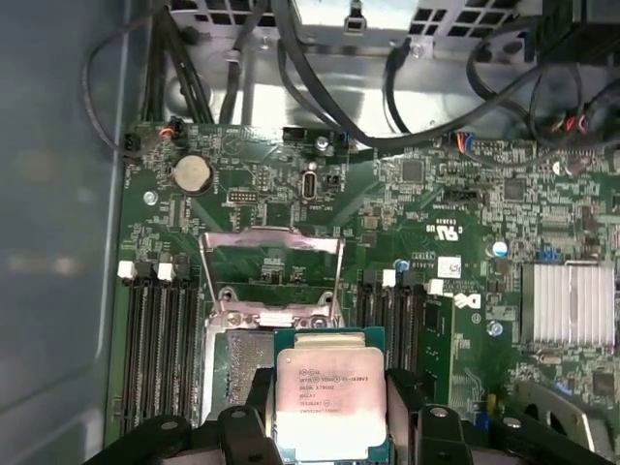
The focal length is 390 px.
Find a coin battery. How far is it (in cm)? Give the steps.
Pixel: (192, 172)
Endpoints: (179, 159), (207, 188)
Span in the image = sqrt((207 - 179)**2 + (188 - 159)**2) = 40 px
Actual span ~ 2.2 cm
Distance from the camera = focal length * actual span / span in the image = 390 * 2.2 / 40 = 21.5 cm
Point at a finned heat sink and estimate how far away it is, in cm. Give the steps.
Pixel: (572, 305)
Endpoints: (573, 264), (573, 343)
Span in the image = 343 - 264 = 79 px
Actual span ~ 4.2 cm
Distance from the camera = focal length * actual span / span in the image = 390 * 4.2 / 79 = 20.7 cm
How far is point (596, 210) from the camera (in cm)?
21.6
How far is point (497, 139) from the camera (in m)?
0.219
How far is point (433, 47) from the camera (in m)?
0.236
